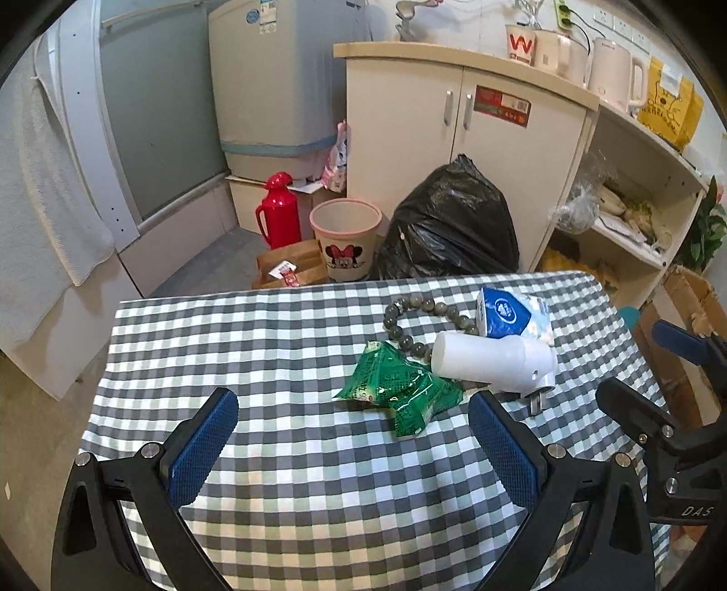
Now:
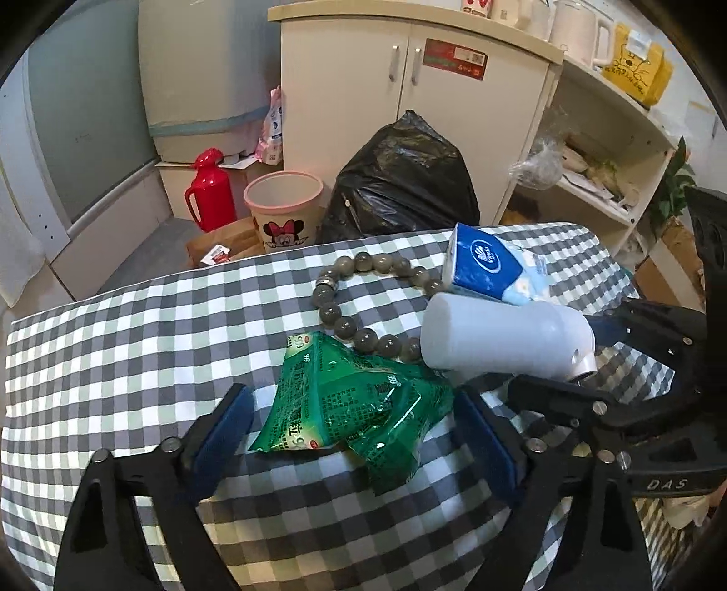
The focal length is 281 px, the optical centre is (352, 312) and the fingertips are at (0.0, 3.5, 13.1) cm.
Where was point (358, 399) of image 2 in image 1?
[399, 378]
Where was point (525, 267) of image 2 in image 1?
[532, 312]
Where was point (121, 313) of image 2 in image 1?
[235, 309]
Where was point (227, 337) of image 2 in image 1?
[314, 334]
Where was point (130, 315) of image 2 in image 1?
[243, 312]
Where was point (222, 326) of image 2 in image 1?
[311, 327]
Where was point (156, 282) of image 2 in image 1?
[262, 292]
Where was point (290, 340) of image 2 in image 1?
[366, 343]
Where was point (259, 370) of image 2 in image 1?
[334, 356]
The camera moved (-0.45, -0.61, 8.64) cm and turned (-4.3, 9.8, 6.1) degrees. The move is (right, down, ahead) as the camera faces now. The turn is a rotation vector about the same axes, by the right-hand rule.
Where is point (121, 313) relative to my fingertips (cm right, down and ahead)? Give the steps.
Match in image 1: (235, 309)
Lens distortion: too large to triangulate
Depth by eye ≈ 12.5 cm
Right of the camera ≈ -13.8 cm
Down from the camera ≈ 0.1 cm
Offset = (right, down, depth) − fingertips = (-13.8, 0.1, 12.5) − (0.0, 3.5, 13.1) = (-13.8, -3.4, -0.6) cm
Would closing now pinch that exact spot? no
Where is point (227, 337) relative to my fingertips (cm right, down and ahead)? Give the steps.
Match in image 1: (314, 334)
Lens distortion: too large to triangulate
Depth by eye ≈ 13.2 cm
Right of the camera ≈ -6.3 cm
Down from the camera ≈ 1.3 cm
Offset = (right, down, depth) − fingertips = (-6.3, 1.3, 13.2) − (0.0, 3.5, 13.1) = (-6.3, -2.2, 0.1) cm
Would closing now pinch that exact spot? no
